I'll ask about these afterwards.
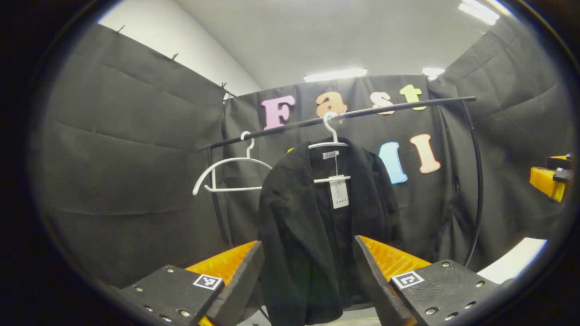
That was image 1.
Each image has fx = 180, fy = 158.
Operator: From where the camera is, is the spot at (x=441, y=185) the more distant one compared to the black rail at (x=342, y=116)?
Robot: Yep
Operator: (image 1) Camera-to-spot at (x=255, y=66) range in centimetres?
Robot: About 239.0cm
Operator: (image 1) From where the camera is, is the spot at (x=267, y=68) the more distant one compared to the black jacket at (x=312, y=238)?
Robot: Yep
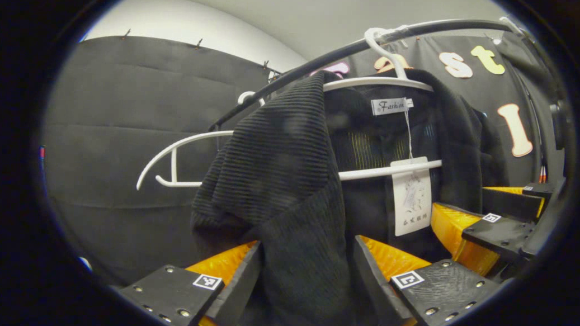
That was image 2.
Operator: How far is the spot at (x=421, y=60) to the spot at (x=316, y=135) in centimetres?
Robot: About 100.1cm
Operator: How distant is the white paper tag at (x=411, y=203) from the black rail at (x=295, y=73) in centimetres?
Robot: About 26.1cm
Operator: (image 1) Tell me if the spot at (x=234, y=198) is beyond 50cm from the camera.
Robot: Yep
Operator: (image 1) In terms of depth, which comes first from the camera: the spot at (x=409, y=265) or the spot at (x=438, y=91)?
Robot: The spot at (x=409, y=265)
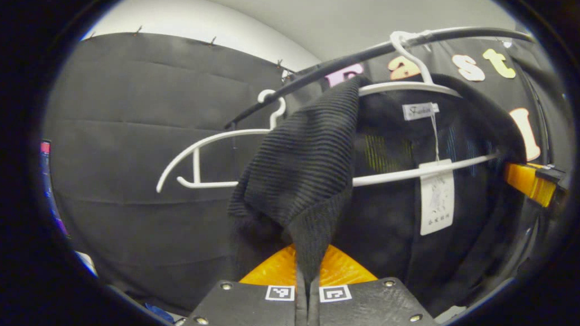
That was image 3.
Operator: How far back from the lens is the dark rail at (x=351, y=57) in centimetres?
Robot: About 20.4cm
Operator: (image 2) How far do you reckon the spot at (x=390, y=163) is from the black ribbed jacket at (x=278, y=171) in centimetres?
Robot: About 10.6cm
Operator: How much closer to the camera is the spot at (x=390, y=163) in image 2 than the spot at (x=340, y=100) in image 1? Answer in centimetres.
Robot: 108.3cm
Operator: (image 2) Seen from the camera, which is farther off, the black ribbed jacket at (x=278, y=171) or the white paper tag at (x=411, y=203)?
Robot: The white paper tag
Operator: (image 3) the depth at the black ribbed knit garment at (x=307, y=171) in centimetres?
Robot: About 12.3cm
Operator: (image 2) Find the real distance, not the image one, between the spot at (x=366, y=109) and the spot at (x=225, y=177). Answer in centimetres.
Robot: About 14.1cm
